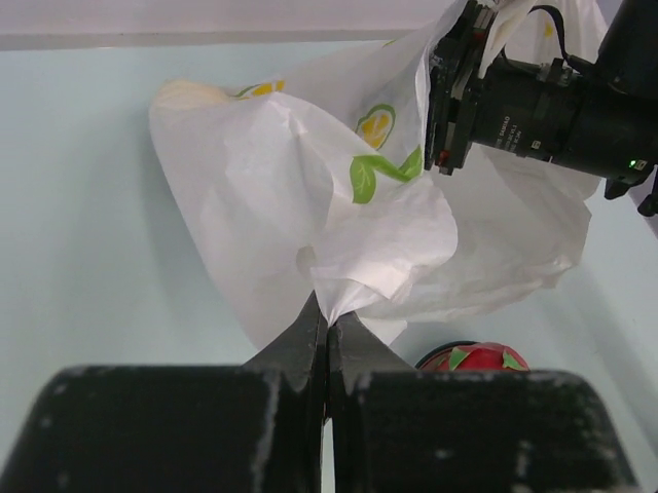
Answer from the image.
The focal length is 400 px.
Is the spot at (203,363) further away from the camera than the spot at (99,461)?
Yes.
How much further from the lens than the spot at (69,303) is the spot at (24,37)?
8.4 cm.
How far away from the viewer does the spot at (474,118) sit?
25.5 cm.
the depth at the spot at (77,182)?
38.0 cm.
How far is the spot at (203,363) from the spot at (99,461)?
35.5 cm.
